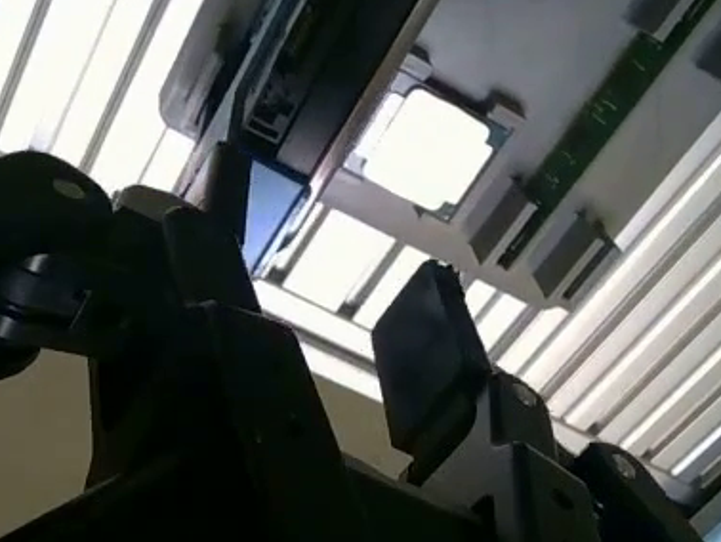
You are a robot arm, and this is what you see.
Prompt: Estimate depth: the surface at x=271, y=422.
a: 44 millimetres
b: 77 millimetres
Response: b

Prompt: Estimate depth: the surface at x=222, y=62.
a: 609 millimetres
b: 287 millimetres
c: 136 millimetres
d: 64 millimetres
Response: b

Prompt: Estimate depth: the surface at x=88, y=294.
a: 93 millimetres
b: 52 millimetres
c: 29 millimetres
Response: a

Prompt: Estimate depth: the surface at x=607, y=371.
a: 792 millimetres
b: 103 millimetres
c: 203 millimetres
d: 401 millimetres
Response: d

Prompt: Estimate depth: the surface at x=411, y=27.
a: 155 millimetres
b: 320 millimetres
Response: a

Prompt: Estimate depth: the surface at x=615, y=157.
a: 579 millimetres
b: 329 millimetres
Response: b

Prompt: What is the depth value of the surface at x=672, y=418?
a: 258 millimetres
b: 420 millimetres
Response: b

Prompt: Work out how far the surface at x=88, y=294 is from the surface at x=607, y=371.
a: 351 millimetres
b: 725 millimetres
c: 3091 millimetres
d: 1497 millimetres
Response: a

